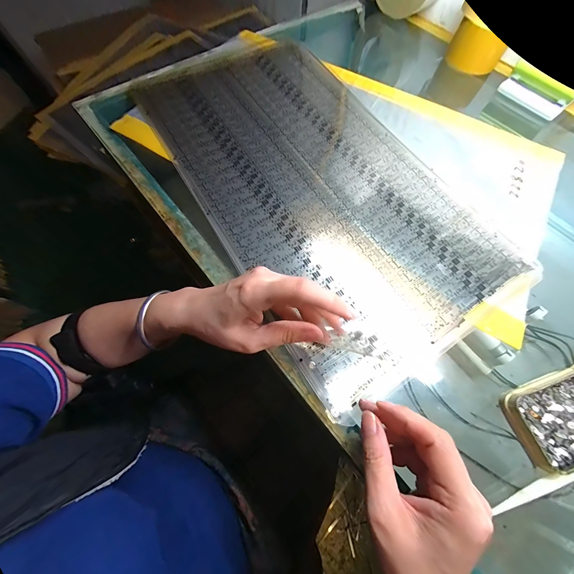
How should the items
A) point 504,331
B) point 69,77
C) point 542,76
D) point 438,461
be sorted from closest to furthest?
point 438,461 → point 504,331 → point 542,76 → point 69,77

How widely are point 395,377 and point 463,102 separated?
585mm

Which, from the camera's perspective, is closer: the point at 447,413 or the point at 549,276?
the point at 447,413

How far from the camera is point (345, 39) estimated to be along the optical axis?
0.571 meters

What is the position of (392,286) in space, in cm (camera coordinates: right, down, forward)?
(11.3, 0.0, 26.0)

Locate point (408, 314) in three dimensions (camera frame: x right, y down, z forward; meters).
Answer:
(0.124, 0.029, 0.249)

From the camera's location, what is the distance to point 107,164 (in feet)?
2.376

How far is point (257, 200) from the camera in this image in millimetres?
295

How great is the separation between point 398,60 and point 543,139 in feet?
1.149

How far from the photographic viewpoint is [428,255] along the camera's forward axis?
0.276m

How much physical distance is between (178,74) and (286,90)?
17.5 centimetres

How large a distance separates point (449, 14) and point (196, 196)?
2.008 feet

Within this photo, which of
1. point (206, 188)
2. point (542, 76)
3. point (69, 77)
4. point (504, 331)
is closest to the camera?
point (504, 331)

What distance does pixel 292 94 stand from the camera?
37.6cm

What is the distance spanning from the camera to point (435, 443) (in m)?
0.157

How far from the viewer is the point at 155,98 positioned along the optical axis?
36.6 cm

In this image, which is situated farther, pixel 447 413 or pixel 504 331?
pixel 447 413

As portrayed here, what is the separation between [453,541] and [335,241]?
24.4 centimetres

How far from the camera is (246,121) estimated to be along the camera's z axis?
34.8 centimetres

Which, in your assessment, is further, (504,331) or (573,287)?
(573,287)

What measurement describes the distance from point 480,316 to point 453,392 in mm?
211

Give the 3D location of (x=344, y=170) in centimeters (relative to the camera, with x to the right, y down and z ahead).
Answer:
(7.5, -15.4, 32.1)

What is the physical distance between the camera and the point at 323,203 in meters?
0.298
